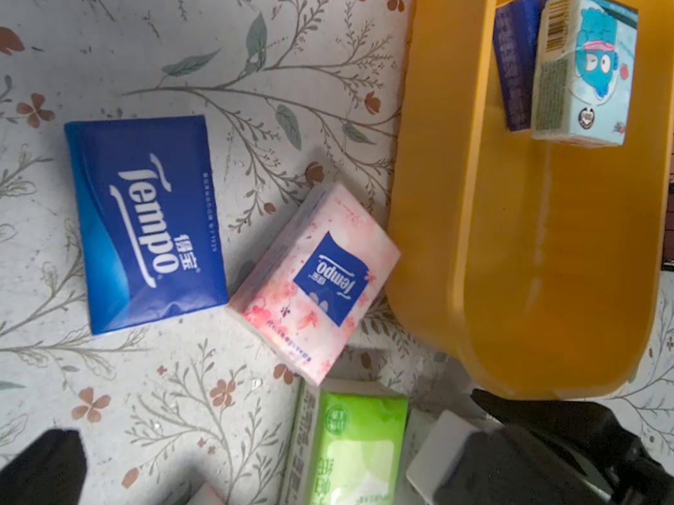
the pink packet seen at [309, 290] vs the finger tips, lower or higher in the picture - Higher.
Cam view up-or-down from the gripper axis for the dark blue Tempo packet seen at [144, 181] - Up.
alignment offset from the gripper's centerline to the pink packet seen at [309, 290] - Right 0.6 in, then down 1.2 in.
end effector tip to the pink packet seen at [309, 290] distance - 3.8 in.
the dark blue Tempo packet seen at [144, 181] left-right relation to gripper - Left.
